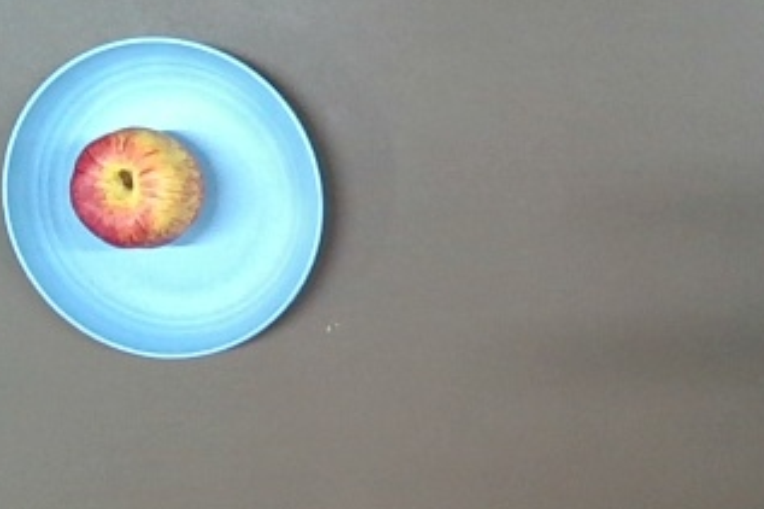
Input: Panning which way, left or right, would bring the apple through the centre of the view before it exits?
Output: Left
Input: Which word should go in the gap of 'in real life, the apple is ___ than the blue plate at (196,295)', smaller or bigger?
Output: Smaller
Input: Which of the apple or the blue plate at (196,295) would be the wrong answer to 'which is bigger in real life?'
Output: The apple
